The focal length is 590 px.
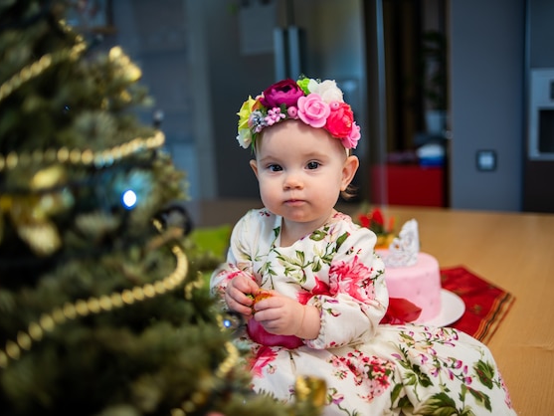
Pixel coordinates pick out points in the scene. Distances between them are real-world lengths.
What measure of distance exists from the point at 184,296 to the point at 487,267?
3.93 feet

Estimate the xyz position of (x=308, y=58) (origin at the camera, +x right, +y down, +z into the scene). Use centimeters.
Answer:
(13, -63, 249)

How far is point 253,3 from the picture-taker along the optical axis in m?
2.63

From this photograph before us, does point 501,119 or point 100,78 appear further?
point 501,119

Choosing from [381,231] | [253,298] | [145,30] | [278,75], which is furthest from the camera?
[145,30]

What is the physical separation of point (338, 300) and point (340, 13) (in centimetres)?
195

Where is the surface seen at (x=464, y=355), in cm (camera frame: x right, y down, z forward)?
(28, 22, 87)

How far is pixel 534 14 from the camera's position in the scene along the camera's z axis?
6.79ft

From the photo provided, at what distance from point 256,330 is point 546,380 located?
1.62ft

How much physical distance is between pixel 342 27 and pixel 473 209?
0.95 meters

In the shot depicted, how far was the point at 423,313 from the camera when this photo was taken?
120 cm

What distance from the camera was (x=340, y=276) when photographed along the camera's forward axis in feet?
2.85

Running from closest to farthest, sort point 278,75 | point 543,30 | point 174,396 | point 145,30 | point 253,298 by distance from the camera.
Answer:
point 174,396 → point 253,298 → point 543,30 → point 278,75 → point 145,30

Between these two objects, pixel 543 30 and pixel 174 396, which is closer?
pixel 174 396

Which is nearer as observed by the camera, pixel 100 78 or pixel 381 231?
pixel 100 78

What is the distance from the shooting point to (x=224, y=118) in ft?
9.55

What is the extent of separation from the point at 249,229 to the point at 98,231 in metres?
0.52

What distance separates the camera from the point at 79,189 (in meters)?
0.50

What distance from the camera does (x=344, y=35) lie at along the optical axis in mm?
2530

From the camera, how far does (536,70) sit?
2.09m

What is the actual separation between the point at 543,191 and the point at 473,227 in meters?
0.26

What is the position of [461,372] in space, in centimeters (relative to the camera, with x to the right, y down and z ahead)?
(27, 24, 85)

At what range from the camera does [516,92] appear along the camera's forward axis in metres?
2.37
